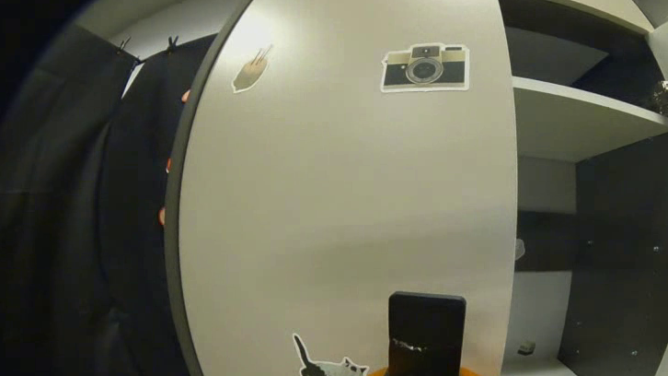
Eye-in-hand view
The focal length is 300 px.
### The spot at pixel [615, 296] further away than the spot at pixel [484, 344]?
Yes.

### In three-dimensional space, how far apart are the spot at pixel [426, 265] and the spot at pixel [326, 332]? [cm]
Estimated: 7.6 cm.

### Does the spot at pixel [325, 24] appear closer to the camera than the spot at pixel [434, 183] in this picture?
No.

